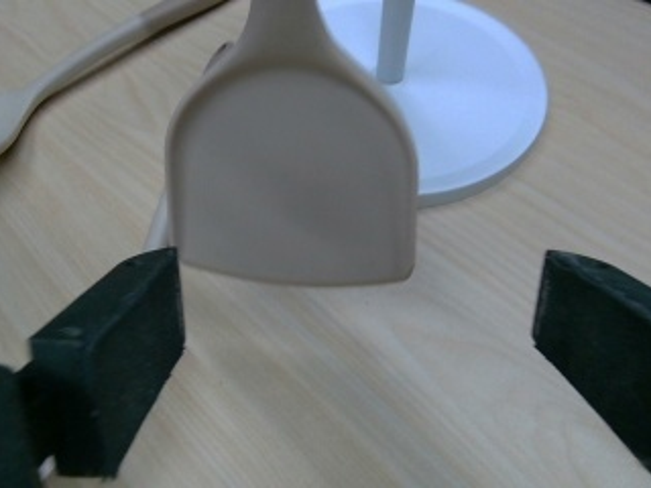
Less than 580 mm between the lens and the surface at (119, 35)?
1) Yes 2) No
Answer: 1
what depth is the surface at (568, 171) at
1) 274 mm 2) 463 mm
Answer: 1
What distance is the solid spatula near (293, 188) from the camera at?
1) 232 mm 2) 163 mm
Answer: 2
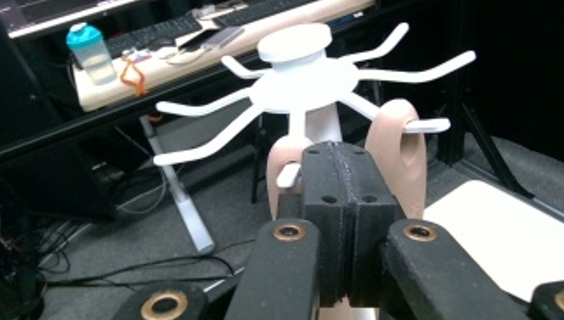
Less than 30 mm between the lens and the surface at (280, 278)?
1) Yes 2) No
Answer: 2
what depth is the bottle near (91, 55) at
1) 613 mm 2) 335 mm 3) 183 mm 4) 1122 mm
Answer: 4
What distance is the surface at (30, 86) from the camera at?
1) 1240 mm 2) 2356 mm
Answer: 1
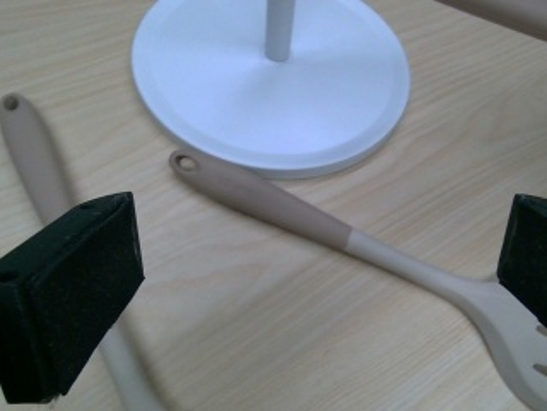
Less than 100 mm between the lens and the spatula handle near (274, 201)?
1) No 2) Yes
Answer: 1
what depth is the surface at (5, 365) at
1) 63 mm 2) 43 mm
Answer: 1
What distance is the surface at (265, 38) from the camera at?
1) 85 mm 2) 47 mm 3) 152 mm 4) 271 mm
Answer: 4
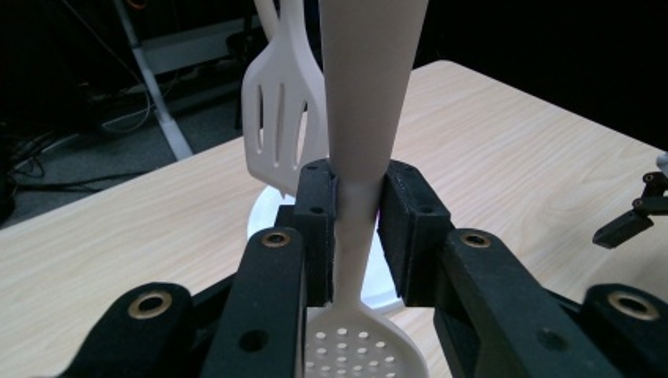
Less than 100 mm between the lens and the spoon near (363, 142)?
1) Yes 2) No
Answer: 1
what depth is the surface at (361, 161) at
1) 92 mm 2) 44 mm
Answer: 1
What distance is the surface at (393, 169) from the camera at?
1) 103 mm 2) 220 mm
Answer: 1
